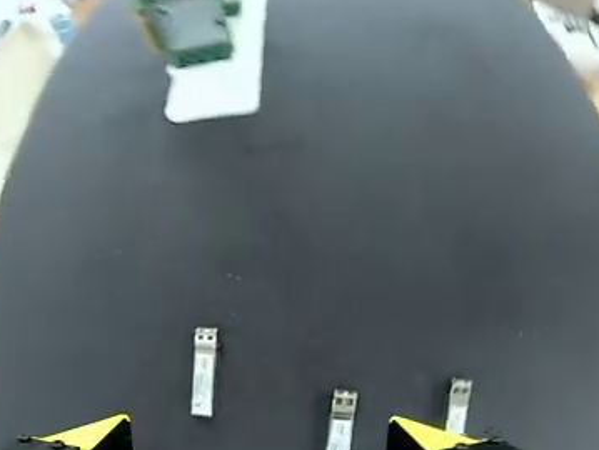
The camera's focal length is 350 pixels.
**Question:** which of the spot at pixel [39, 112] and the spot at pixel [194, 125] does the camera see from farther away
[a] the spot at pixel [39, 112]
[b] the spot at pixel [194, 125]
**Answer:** [a] the spot at pixel [39, 112]

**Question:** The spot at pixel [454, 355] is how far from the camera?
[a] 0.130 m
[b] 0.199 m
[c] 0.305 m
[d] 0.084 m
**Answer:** [b] 0.199 m

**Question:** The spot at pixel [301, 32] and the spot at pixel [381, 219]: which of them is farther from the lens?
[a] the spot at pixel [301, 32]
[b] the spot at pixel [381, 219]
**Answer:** [a] the spot at pixel [301, 32]

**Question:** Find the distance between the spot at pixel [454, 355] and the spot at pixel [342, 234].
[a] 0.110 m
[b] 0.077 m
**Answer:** [a] 0.110 m

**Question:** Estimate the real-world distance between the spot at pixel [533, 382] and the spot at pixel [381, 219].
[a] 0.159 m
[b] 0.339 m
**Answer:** [a] 0.159 m

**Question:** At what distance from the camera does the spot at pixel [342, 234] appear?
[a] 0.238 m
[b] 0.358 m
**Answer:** [a] 0.238 m

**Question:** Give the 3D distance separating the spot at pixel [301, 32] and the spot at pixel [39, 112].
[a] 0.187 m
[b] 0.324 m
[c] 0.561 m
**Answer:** [b] 0.324 m

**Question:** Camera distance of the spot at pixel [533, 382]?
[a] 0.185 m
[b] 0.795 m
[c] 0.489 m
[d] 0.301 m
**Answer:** [a] 0.185 m

